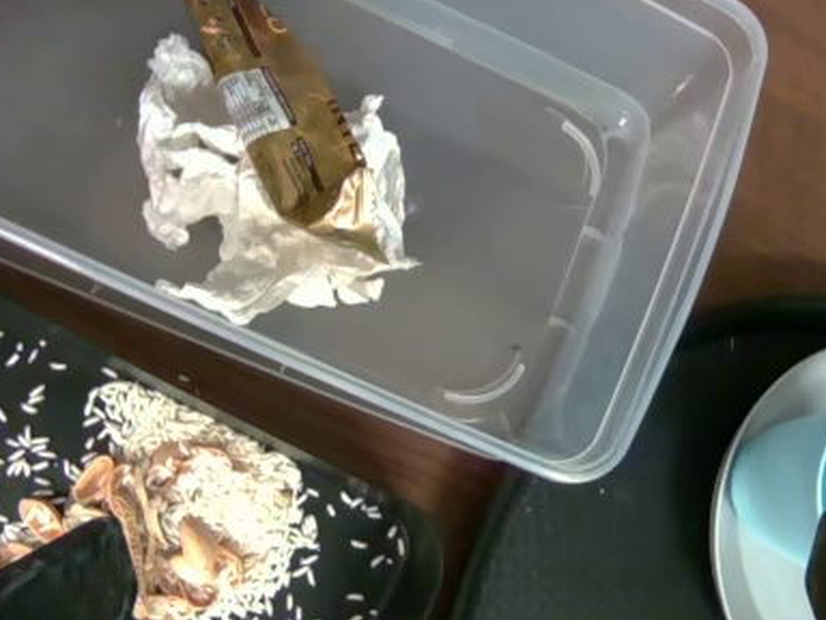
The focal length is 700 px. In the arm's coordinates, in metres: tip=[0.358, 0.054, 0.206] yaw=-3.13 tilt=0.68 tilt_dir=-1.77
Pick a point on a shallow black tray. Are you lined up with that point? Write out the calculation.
Shallow black tray: at (588, 614)
Where the gripper would land if lowered straight down: (390, 484)
Error right in the picture ~ 0.088 m
Error up in the picture ~ -0.056 m
Picture right, in the arm's axes = (cos(yaw), sin(yaw)) = (cos(-3.13), sin(-3.13)) = (-1.000, -0.012)
Picture up, in the arm's axes = (-sin(yaw), cos(yaw)) = (0.012, -1.000)
Move = error right * picture right + error up * picture up = 0.088 * (-1.000, -0.012) + (-0.056) * (0.012, -1.000) = (-0.089, 0.055) m
Target = tip + move = (0.358, 0.054) + (-0.089, 0.055) = (0.269, 0.109) m
Distance to move = sqrt((-0.089)**2 + 0.055**2) = 0.105 m
Lined up (within 0.02 m)? 0.105 >= 0.02, so no
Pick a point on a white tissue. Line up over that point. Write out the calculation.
White tissue: at (282, 263)
Where the gripper would land if lowered straight down: (390, 484)
Error right in the picture ~ -0.045 m
Error up in the picture ~ 0.084 m
Picture right, in the arm's axes = (cos(yaw), sin(yaw)) = (cos(-3.13), sin(-3.13)) = (-1.000, -0.012)
Picture up, in the arm's axes = (-sin(yaw), cos(yaw)) = (0.012, -1.000)
Move = error right * picture right + error up * picture up = -0.045 * (-1.000, -0.012) + 0.084 * (0.012, -1.000) = (0.046, -0.083) m
Target = tip + move = (0.358, 0.054) + (0.046, -0.083) = (0.404, -0.029) m
Distance to move = sqrt(0.046**2 + (-0.083)**2) = 0.095 m
Lined up already (within 0.02 m)? 0.095 >= 0.02, so no
